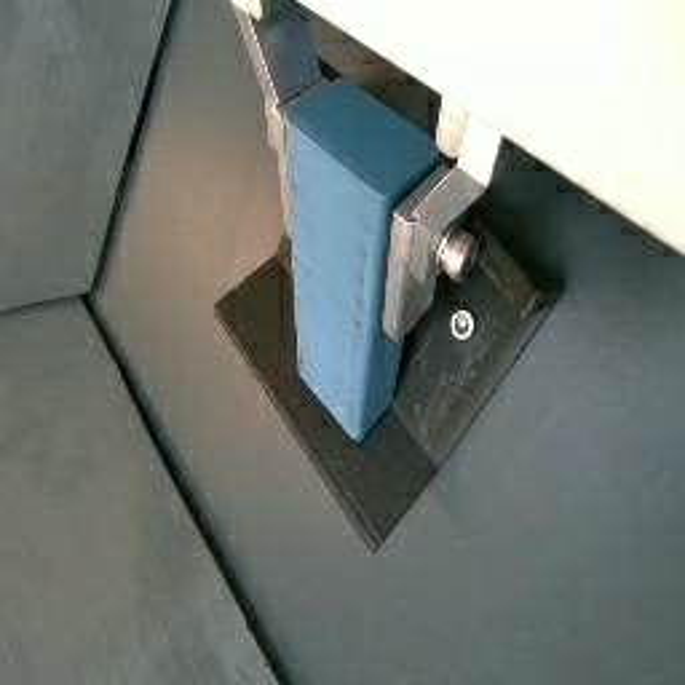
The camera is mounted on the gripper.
estimated depth of the spot at pixel [167, 619] ... 25.9 cm
camera range to the spot at pixel [111, 654] ... 25.2 cm
the spot at pixel [598, 624] vs the spot at pixel [268, 234] nearer ... The spot at pixel [598, 624]
viewer distance to the spot at pixel [466, 627] ... 19.1 cm
the spot at pixel [632, 362] camera range ... 15.0 cm
measured depth of the spot at pixel [590, 584] ... 16.3 cm
